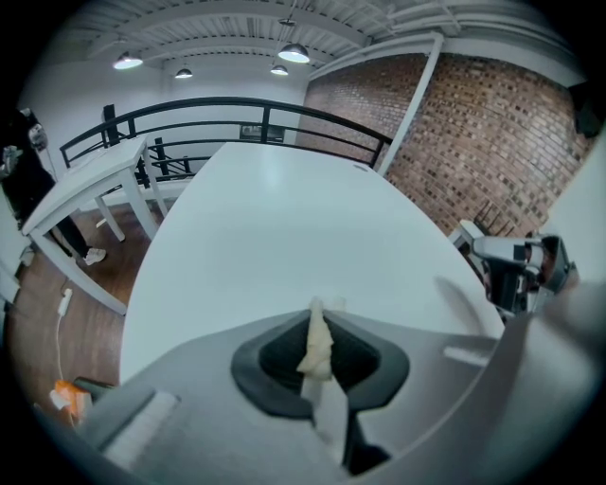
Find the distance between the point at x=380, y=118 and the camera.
Estimated at 154.0 centimeters.
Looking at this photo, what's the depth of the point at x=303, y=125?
404.9 centimeters.
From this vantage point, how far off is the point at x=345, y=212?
Close to 23.9 centimeters.
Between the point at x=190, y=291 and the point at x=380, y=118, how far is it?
Roughly 254.5 centimeters.
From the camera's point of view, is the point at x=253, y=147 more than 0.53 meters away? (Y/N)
N
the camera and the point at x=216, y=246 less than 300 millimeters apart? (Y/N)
Y
